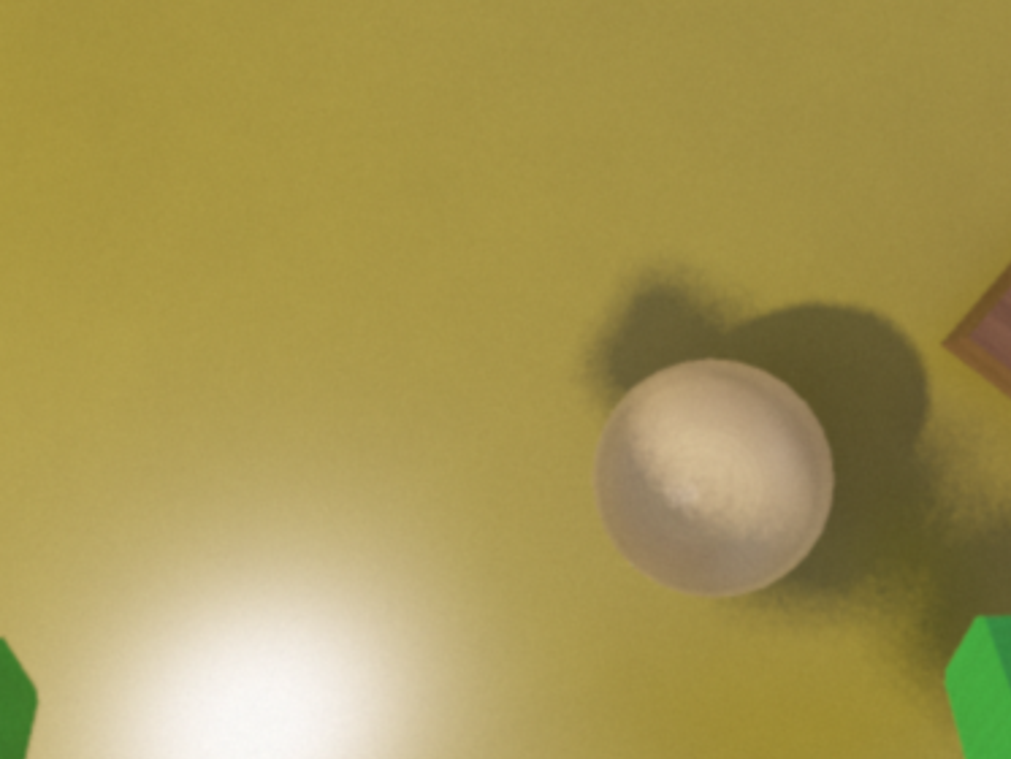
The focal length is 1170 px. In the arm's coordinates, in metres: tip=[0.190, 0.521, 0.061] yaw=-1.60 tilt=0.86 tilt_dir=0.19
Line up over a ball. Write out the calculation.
Ball: at (714, 478)
Spot straight below the gripper: (606, 550)
Offset right in the picture ≈ 0.022 m
Offset up in the picture ≈ 0.018 m
Picture right, in the arm's axes = (cos(yaw), sin(yaw)) = (cos(-1.60), sin(-1.60)) = (-0.029, -1.000)
Picture up, in the arm's axes = (-sin(yaw), cos(yaw)) = (1.000, -0.029)
Move = offset right × picture right + offset up × picture up = 0.022 × (-0.029, -1.000) + 0.018 × (1.000, -0.029) = (0.017, -0.023) m
Goal = tip + move = (0.190, 0.521) + (0.017, -0.023) = (0.207, 0.498) m
Distance to move = √(0.017² + (-0.023)²) = 0.029 m
Lined up before the move (within 0.02 m)? 0.029 ≥ 0.02, so no
